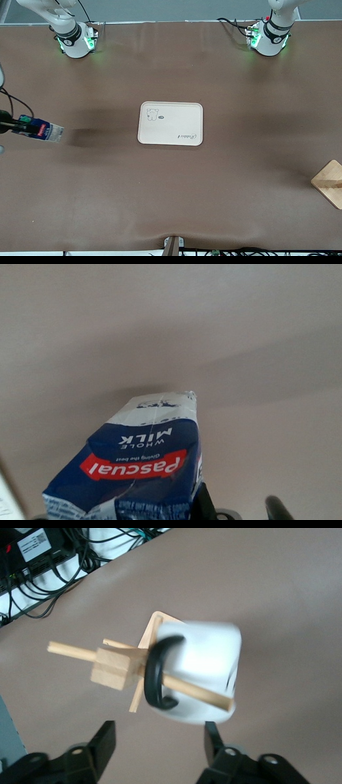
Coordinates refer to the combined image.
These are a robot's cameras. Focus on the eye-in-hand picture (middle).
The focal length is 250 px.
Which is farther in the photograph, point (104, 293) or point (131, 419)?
point (104, 293)

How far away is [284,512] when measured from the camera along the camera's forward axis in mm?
113

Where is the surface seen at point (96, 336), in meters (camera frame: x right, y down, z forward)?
(-0.113, -0.084, 0.382)

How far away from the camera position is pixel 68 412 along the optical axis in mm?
424

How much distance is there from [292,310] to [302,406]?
0.15 metres

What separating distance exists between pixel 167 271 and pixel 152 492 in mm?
323

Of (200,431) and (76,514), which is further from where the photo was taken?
(200,431)

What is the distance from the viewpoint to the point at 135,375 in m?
0.40

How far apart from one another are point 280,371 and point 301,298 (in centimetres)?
10.2

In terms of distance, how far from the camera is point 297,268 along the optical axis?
34.4 cm

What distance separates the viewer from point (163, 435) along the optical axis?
15.2 cm

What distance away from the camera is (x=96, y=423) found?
1.403ft

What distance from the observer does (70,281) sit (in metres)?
0.36

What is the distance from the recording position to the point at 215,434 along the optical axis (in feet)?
1.40

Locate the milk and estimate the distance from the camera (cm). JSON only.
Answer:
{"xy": [136, 482], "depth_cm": 10.8}

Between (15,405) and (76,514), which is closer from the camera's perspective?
(76,514)

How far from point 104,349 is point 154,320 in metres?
0.09

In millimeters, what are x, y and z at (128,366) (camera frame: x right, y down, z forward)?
(-67, -40, 394)
